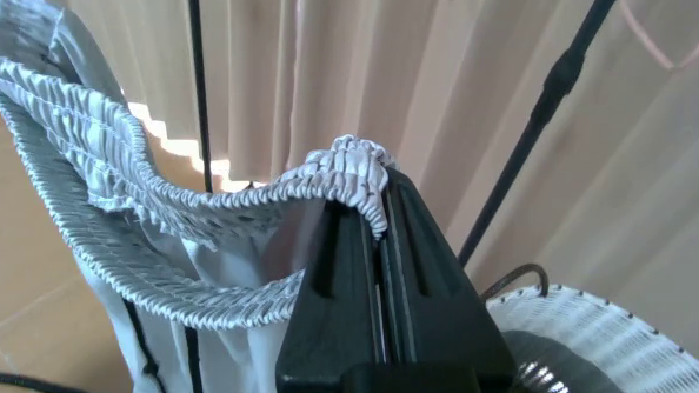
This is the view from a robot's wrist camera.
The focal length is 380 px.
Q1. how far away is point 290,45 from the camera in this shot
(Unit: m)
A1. 0.886 metres

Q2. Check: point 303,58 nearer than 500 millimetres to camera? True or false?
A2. False

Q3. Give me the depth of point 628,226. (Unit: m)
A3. 0.707 metres

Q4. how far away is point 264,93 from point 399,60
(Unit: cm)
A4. 39.8 centimetres

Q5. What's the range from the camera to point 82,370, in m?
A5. 0.876 metres

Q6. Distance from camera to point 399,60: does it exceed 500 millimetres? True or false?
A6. True

